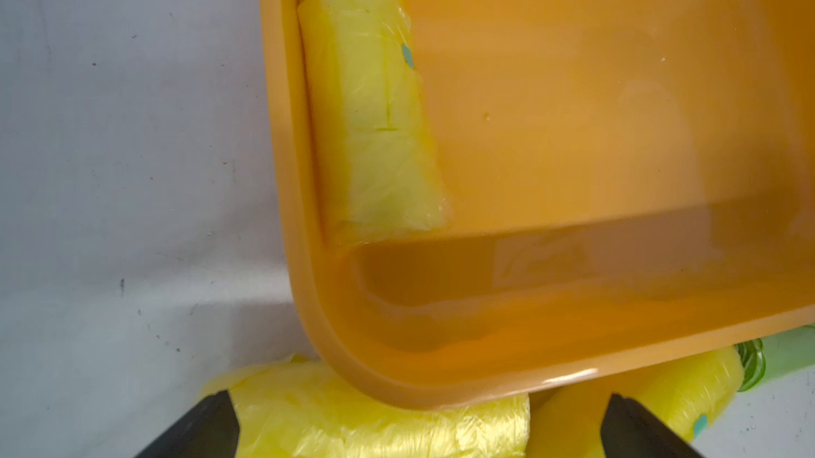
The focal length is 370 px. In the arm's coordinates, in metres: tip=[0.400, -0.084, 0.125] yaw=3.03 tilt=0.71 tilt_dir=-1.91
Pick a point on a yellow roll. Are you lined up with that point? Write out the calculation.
Yellow roll: pixel (371, 433)
Where the gripper would land if lowered vertically: (417, 389)
Offset right in the picture ≈ -0.014 m
Offset up in the picture ≈ -0.020 m
Picture right, in the arm's axes = (cos(yaw), sin(yaw)) = (cos(3.03), sin(3.03)) = (-0.994, 0.111)
Picture up, in the arm's axes = (-sin(yaw), cos(yaw)) = (-0.111, -0.994)
Move = offset right · picture right + offset up · picture up = -0.014 · (-0.994, 0.111) + (-0.020) · (-0.111, -0.994) = (0.016, 0.018) m
New position = tip + move = (0.400, -0.084) + (0.016, 0.018) = (0.416, -0.066) m
Distance to move = √(0.016² + 0.018²) = 0.024 m
Lined up (within 0.02 m)? 0.024 ≥ 0.02, so no
